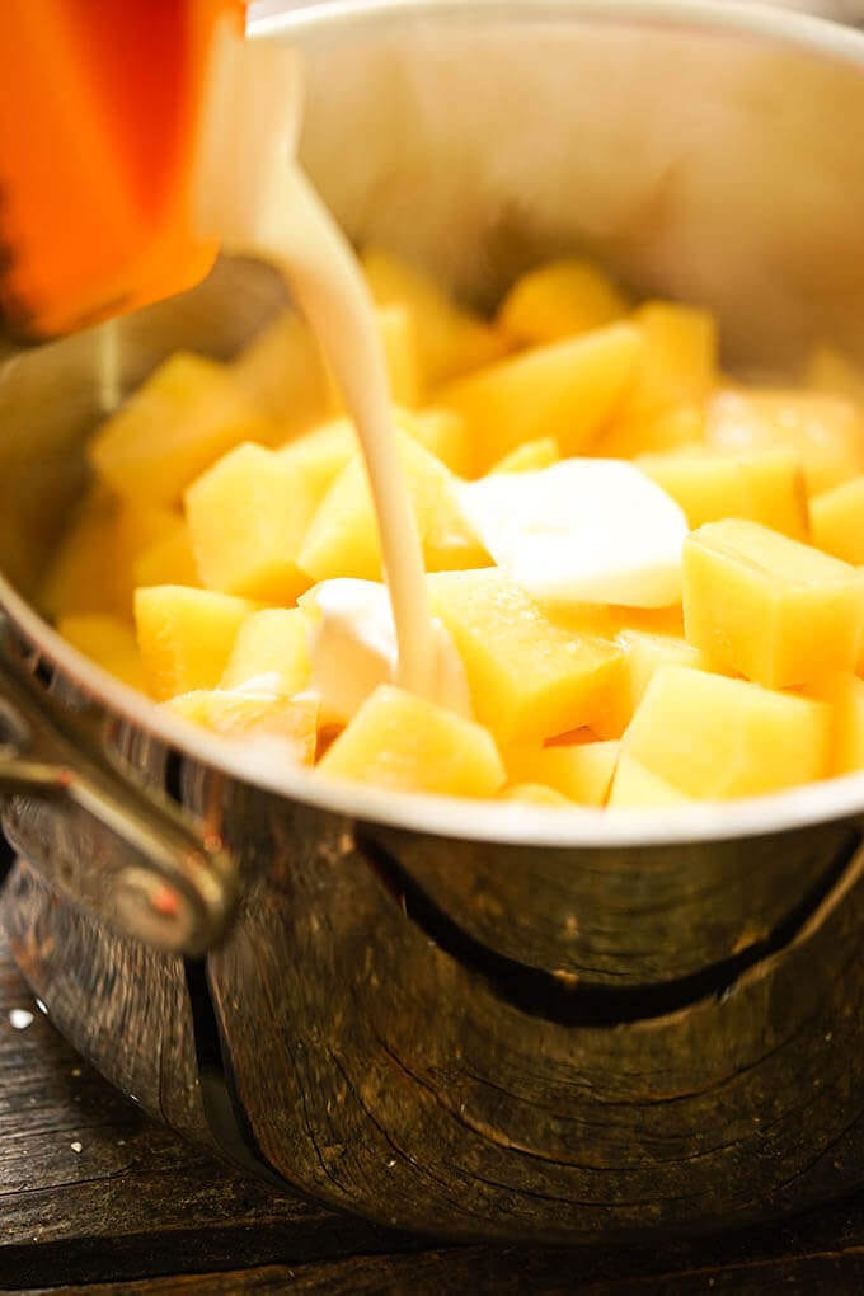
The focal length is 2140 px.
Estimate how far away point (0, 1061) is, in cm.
36.1
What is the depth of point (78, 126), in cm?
28.9
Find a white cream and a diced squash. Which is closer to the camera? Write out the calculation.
White cream: at (581, 531), depth ≈ 39.3 cm
Diced squash: at (727, 736), depth ≈ 33.9 cm
Depths: 33.9 < 39.3
Answer: diced squash
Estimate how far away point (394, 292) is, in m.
0.456
